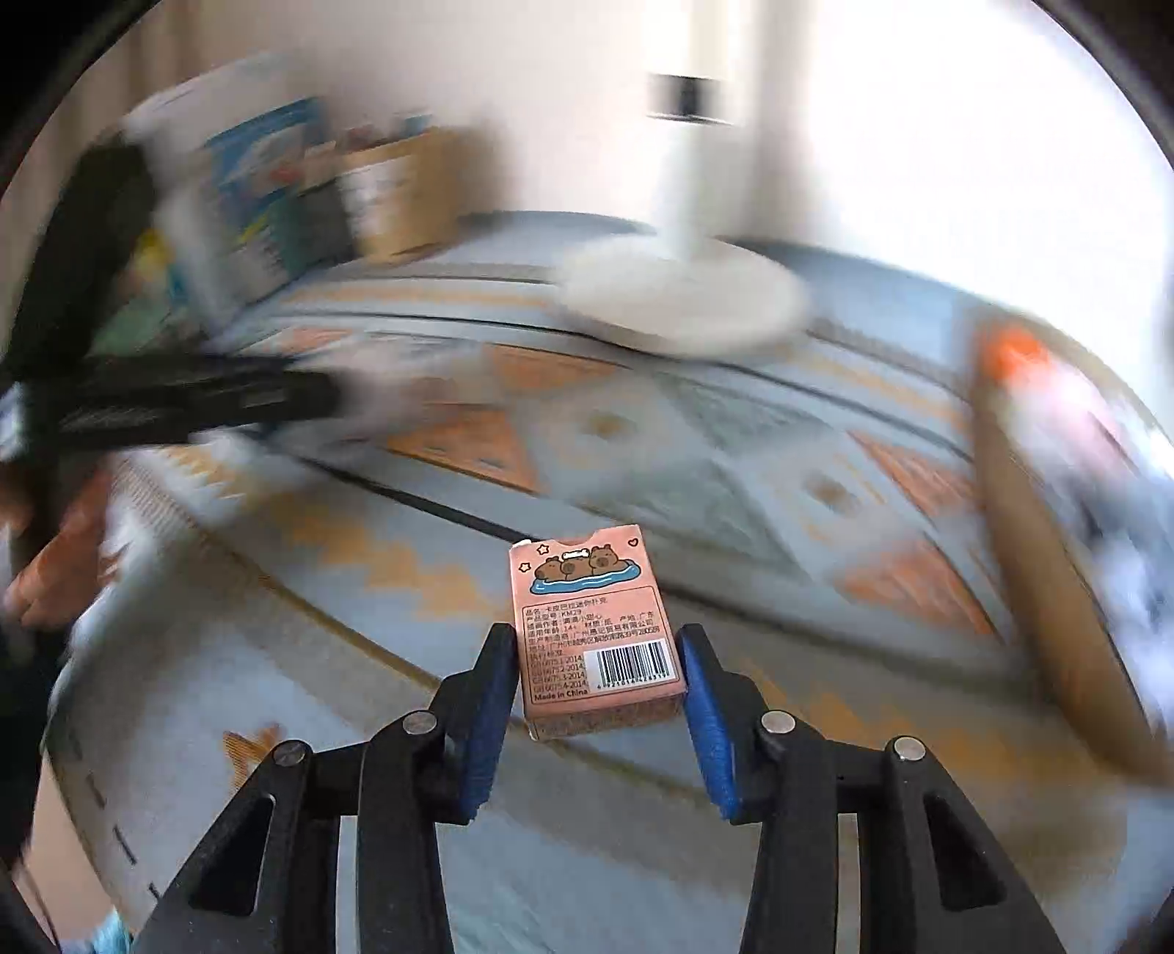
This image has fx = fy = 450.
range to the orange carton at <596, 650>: 10.8 cm
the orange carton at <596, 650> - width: 3.8 cm
